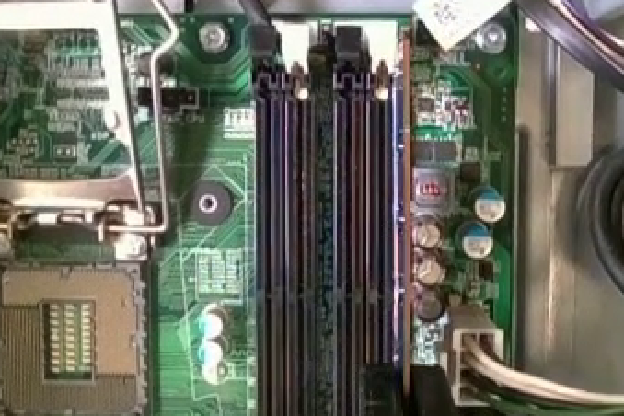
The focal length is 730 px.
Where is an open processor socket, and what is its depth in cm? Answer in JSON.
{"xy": [67, 332], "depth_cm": 19.5}
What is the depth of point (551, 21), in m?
0.163
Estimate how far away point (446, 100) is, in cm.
19.1
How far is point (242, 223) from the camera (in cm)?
19.4
